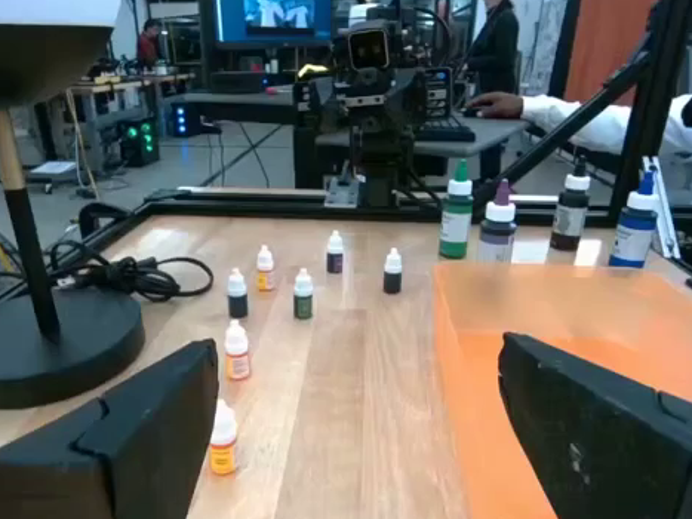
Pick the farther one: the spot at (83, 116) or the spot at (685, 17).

The spot at (83, 116)

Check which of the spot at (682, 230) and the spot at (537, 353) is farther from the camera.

The spot at (682, 230)

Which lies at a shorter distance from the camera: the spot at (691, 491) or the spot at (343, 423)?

The spot at (691, 491)

